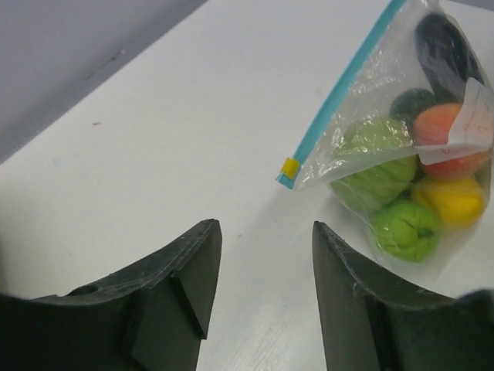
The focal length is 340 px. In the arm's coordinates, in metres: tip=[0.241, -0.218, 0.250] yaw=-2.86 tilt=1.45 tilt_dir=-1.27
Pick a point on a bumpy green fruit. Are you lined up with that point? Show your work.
Bumpy green fruit: at (406, 226)
Going straight down, the gripper lands at: (294, 326)
Gap right in the image: about 0.116 m
Gap up in the image: about 0.080 m
Image right, in the arm's axes = (cos(yaw), sin(yaw)) = (cos(-2.86), sin(-2.86)) = (-0.961, -0.278)
Image up, in the arm's axes = (-sin(yaw), cos(yaw)) = (0.278, -0.961)
Move = gap right * image right + gap up * image up = 0.116 * (-0.961, -0.278) + 0.080 * (0.278, -0.961) = (-0.089, -0.109) m
New position = tip + move = (0.241, -0.218) + (-0.089, -0.109) = (0.152, -0.327) m
Length of the move = sqrt((-0.089)^2 + (-0.109)^2) = 0.141 m
Lined up (within 0.02 m)? 0.141 >= 0.02, so no
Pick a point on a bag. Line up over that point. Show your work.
Bag: at (401, 146)
Going straight down, the gripper lands at: (294, 326)
Gap right in the image: about 0.102 m
Gap up in the image: about 0.120 m
Image right, in the arm's axes = (cos(yaw), sin(yaw)) = (cos(-2.86), sin(-2.86)) = (-0.961, -0.278)
Image up, in the arm's axes = (-sin(yaw), cos(yaw)) = (0.278, -0.961)
Move = gap right * image right + gap up * image up = 0.102 * (-0.961, -0.278) + 0.120 * (0.278, -0.961) = (-0.065, -0.144) m
New position = tip + move = (0.241, -0.218) + (-0.065, -0.144) = (0.176, -0.362) m
Length of the move = sqrt((-0.065)^2 + (-0.144)^2) = 0.158 m
Already lined up (within 0.02 m)? 0.158 >= 0.02, so no
